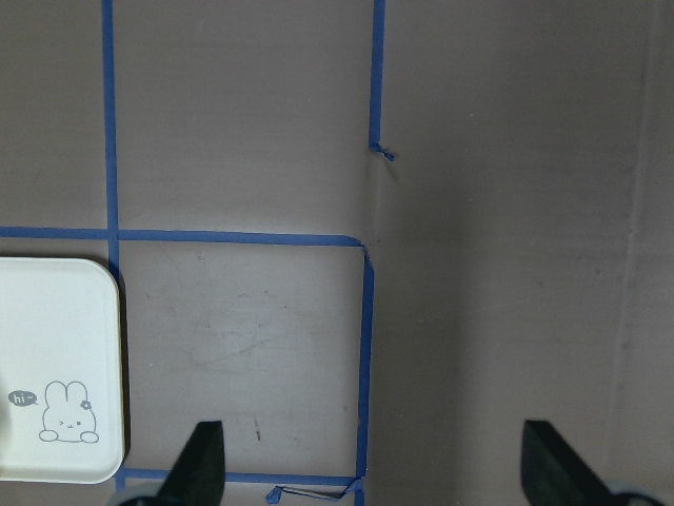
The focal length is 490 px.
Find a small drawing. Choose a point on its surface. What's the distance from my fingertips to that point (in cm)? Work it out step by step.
Where the fingertips would meet: pixel (377, 430), depth ≈ 16.0 cm
Small drawing: pixel (68, 421), depth ≈ 48.0 cm
Ahead = object depth - fingertip depth = 48.0 - 16.0 = 32.0 cm
Right of the fingertips ≈ -27.9 cm
Down from the fingertips ≈ 10.6 cm
Total distance = √(ahead² + right² + down²) = √(32.0² + (-27.9)² + 10.6²) = 43.8 cm
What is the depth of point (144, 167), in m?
0.45
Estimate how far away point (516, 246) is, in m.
0.45
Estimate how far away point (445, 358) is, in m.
0.47
